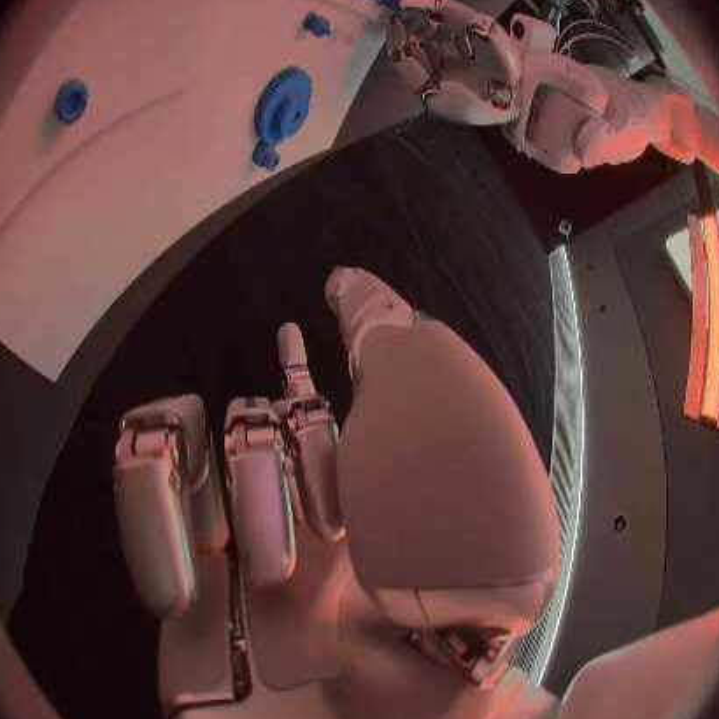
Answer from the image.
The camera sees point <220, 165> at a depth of 15 cm.
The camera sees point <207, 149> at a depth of 13 cm.
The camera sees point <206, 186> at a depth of 15 cm.
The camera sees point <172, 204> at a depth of 13 cm.
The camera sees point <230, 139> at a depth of 14 cm.
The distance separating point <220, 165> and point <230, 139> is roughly 2 cm.
